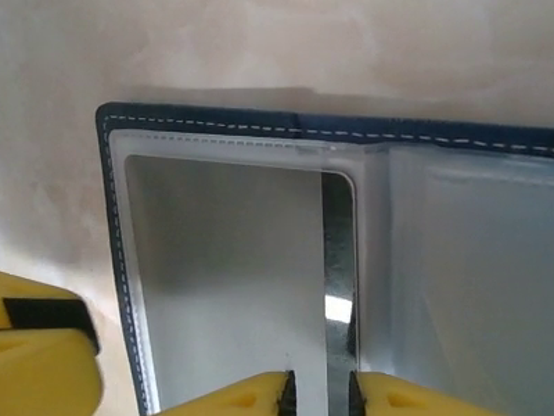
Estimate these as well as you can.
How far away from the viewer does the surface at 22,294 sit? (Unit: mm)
119 mm
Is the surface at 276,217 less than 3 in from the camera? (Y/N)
N
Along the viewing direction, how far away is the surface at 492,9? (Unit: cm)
7.7 cm
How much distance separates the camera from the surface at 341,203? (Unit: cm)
9.4 cm
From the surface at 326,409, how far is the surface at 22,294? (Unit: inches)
2.7 in
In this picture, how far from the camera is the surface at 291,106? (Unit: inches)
4.1 in
